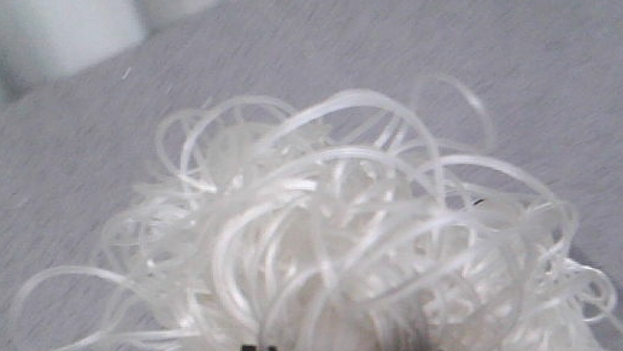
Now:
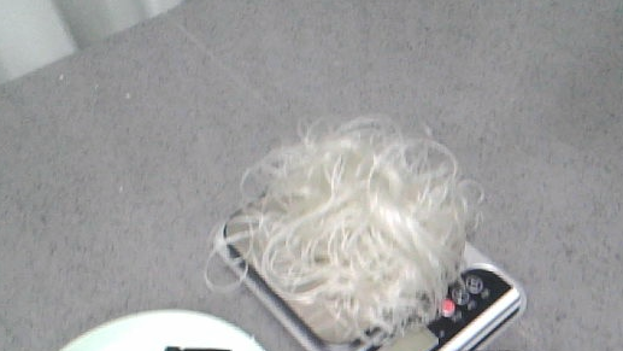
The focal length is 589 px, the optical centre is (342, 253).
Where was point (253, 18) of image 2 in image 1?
[360, 2]
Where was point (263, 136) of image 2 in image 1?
hidden
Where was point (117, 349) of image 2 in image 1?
out of view
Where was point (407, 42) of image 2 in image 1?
[560, 41]
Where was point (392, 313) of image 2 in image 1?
out of view
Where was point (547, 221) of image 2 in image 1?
out of view
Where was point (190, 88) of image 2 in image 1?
[283, 93]
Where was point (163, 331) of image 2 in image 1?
out of view
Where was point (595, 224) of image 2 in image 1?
out of view
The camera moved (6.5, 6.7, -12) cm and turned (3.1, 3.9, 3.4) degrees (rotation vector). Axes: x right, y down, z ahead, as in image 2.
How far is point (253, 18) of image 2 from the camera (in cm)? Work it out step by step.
Same point in image 1: (360, 2)
Lens distortion: small
Corrected for the turn = (360, 2) rotated by (-3.1, -3.9, -3.4) degrees = (306, 39)
Parallax in x = 306 - 253 = 53 px
Pixels from centre = 306 - 342 = -36 px
Depth = (focal length * move right - pixels from centre * move ahead) / parallax = (589 * 6.5 - (-36) * (-12)) / 53 = (3828.5 - 432) / 53 = 3396.5 / 53 = 64.1 cm
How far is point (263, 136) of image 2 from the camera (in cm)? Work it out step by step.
Same point in image 1: hidden, so can't triangulate
Depth: about 54.9 cm
